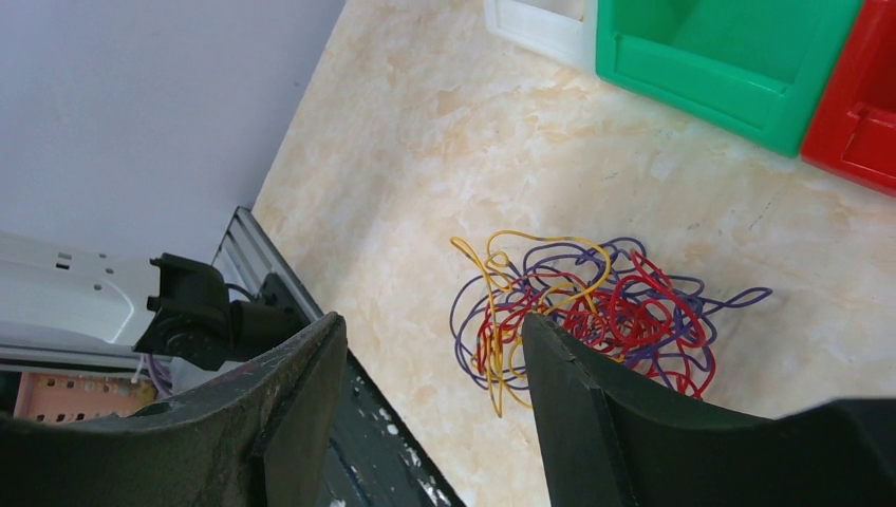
> If this photo were printed on thin paper and viewed from the back against a light, which side would the red bin at 851,137 be on, left or right?
left
> Would panning the wrist camera slightly left bring the green bin at 679,36 nearer the image centre?
no
